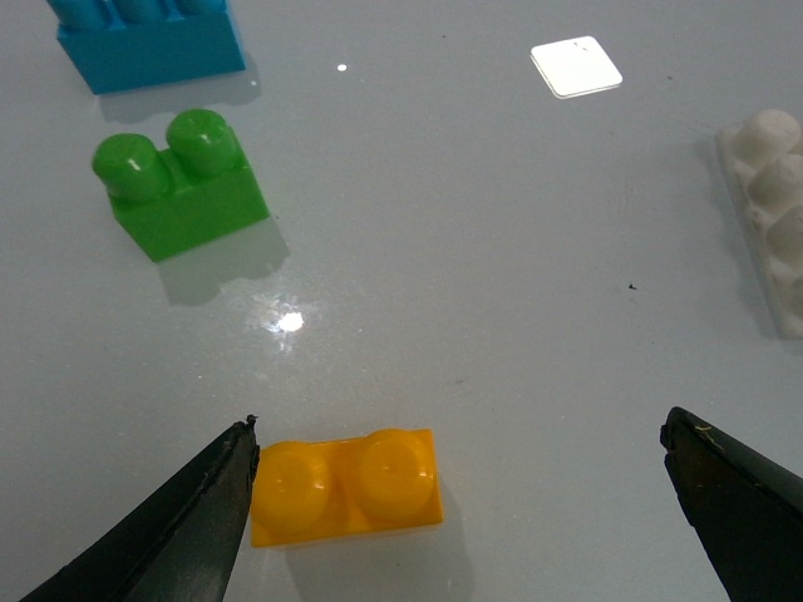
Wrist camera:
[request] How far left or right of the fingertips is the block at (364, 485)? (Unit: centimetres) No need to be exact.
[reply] 2 centimetres to the left
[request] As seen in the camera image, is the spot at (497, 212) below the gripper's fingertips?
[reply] no
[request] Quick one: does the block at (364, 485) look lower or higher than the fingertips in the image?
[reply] lower
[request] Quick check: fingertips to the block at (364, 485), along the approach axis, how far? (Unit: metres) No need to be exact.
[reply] 0.03 metres
